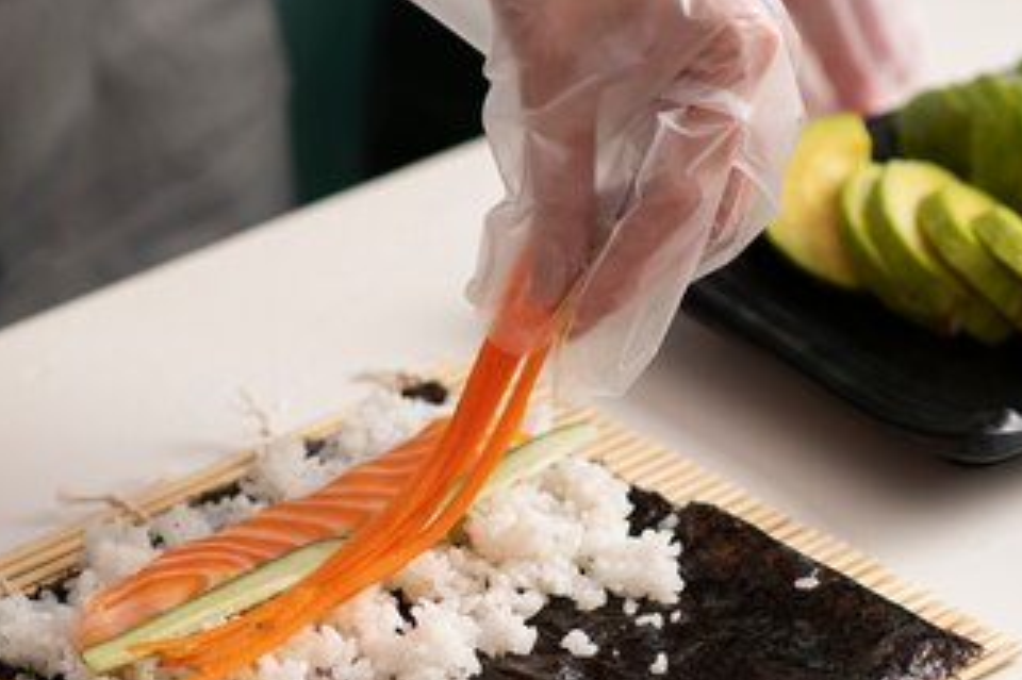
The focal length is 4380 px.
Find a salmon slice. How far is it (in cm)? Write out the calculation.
Position in the image: (257, 541)
Endpoints: (78, 630), (448, 419)
Apparent size = sqrt((448 - 78)^2 + (630 - 419)^2) = 426 px
True size ≈ 11.3 cm
Distance = focal length * true size / apparent size = 4380 * 11.3 / 426 = 116.2 cm
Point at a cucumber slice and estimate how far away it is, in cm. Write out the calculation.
Position in the image: (305, 563)
Endpoints: (87, 665), (592, 429)
Apparent size = sqrt((592 - 87)^2 + (665 - 429)^2) = 557 px
True size ≈ 14.6 cm
Distance = focal length * true size / apparent size = 4380 * 14.6 / 557 = 114.8 cm
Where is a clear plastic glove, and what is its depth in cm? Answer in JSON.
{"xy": [573, 11], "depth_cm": 117.5}
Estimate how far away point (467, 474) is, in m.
1.158
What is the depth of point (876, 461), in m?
1.236
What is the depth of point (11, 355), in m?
1.304
